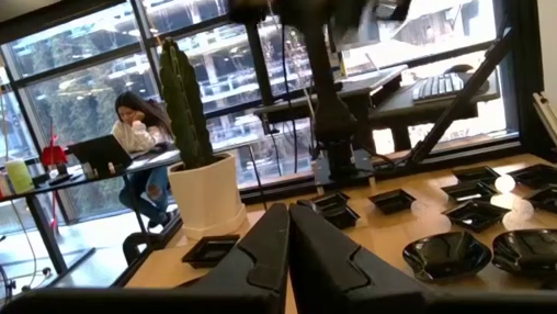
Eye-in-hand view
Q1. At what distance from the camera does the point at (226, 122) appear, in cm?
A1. Roughly 333.0 cm from the viewpoint.

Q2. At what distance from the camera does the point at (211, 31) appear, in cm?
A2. Roughly 318.2 cm from the viewpoint.

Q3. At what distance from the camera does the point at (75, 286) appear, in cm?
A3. Roughly 218.1 cm from the viewpoint.

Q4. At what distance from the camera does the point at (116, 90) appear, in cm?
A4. Roughly 327.7 cm from the viewpoint.

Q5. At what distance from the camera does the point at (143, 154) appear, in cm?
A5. Roughly 225.9 cm from the viewpoint.

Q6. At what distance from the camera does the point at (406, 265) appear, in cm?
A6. Roughly 45.9 cm from the viewpoint.

